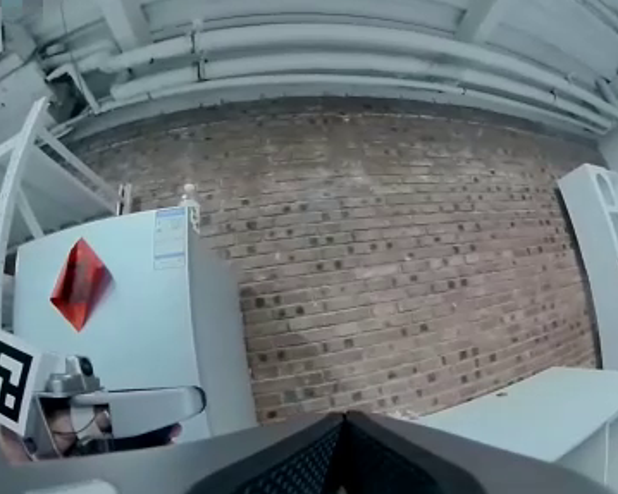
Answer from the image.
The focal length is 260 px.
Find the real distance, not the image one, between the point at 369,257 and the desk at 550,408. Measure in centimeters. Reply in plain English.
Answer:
About 99.5 centimetres, straight-line.
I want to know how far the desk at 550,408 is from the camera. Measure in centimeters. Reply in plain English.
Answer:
Roughly 59.9 centimetres from the viewpoint.
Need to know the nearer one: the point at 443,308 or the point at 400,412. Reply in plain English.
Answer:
The point at 400,412 is nearer the lens.
